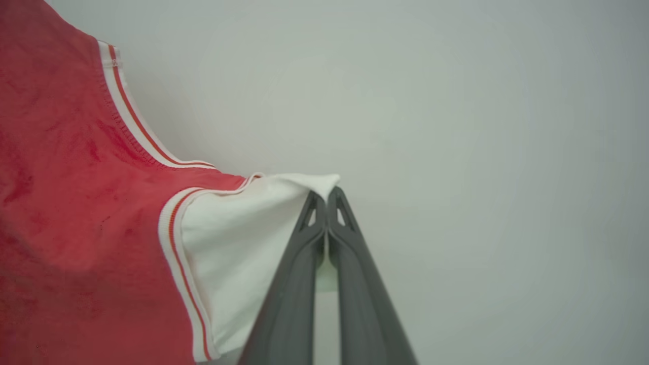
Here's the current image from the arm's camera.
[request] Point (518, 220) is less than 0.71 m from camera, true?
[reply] Yes.
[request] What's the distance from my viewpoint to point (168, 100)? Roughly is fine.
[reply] 27 cm.
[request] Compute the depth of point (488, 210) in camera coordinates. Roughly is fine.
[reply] 29 cm.
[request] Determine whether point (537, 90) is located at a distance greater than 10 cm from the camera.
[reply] Yes.
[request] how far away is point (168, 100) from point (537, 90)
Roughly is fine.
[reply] 39 cm.
